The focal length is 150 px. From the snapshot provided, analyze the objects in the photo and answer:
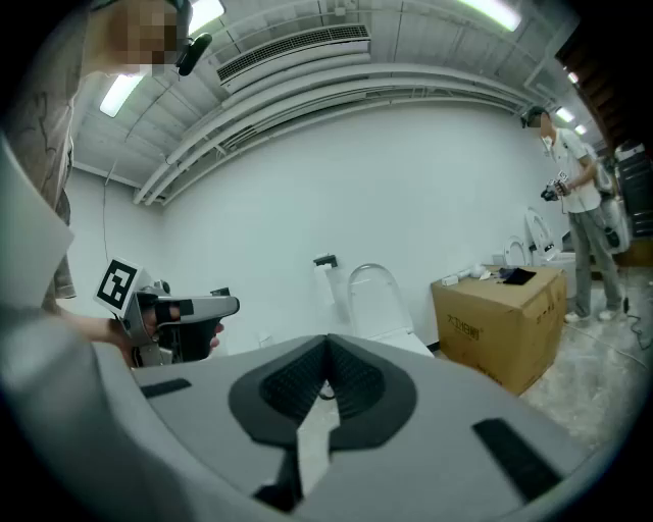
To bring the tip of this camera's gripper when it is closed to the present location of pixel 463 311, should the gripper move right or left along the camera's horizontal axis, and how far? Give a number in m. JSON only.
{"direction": "right", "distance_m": 0.872}

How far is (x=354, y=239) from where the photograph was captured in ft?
4.230

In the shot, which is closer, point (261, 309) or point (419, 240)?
point (419, 240)

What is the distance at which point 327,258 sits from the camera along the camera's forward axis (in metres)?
1.226

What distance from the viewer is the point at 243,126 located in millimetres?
1137

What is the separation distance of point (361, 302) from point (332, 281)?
1.151ft

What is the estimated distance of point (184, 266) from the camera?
1.616m

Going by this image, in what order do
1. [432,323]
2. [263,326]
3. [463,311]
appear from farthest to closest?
[263,326], [432,323], [463,311]

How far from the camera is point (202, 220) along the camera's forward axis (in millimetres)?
1574

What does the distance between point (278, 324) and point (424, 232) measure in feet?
5.209

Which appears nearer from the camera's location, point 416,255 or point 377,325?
point 377,325

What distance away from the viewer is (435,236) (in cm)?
117.6

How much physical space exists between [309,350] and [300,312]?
1.359 metres

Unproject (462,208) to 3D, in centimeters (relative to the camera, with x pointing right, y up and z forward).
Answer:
(130.6, 47.5, 113.0)

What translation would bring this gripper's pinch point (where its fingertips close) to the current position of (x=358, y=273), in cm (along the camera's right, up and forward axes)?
(25.1, -5.6, 97.7)

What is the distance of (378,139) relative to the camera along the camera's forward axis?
1269 millimetres

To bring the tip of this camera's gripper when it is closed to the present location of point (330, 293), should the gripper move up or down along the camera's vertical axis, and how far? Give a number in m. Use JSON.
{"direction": "down", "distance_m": 0.218}

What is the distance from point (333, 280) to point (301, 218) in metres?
0.626

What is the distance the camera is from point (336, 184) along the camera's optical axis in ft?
4.344

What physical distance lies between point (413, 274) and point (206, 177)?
8.591ft

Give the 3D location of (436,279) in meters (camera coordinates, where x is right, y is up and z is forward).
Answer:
(0.973, -0.186, 1.167)

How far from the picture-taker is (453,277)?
979 mm

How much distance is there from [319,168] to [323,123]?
603 millimetres

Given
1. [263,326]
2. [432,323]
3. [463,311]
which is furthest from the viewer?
[263,326]

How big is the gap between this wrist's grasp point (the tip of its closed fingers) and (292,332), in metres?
1.446

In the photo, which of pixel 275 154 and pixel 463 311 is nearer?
pixel 463 311

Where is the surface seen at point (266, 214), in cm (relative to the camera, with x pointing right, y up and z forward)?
(-56.4, 43.1, 142.5)
